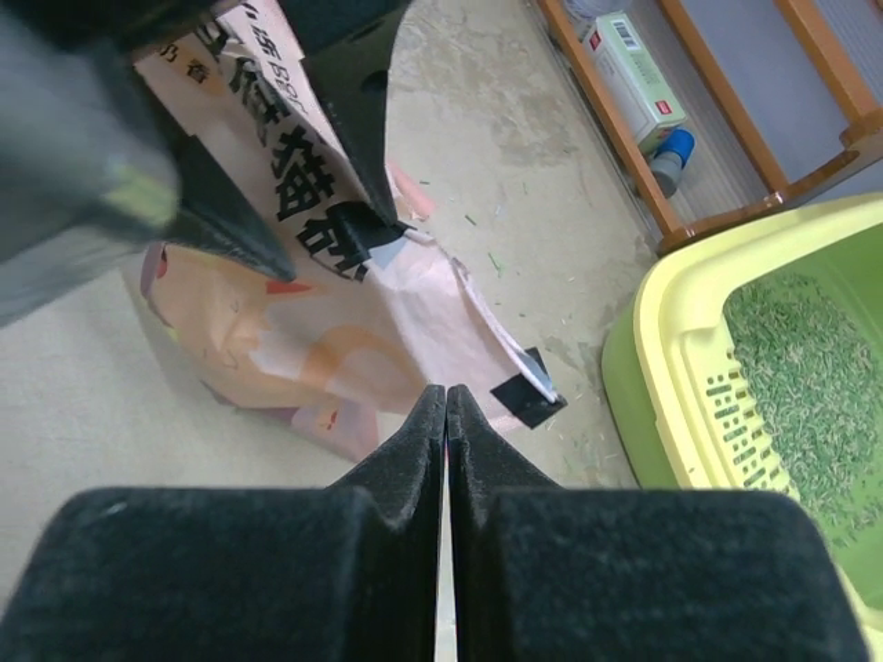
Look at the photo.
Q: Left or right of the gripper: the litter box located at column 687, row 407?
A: Right
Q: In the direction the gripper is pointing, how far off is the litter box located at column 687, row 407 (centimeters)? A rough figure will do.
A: 8 cm
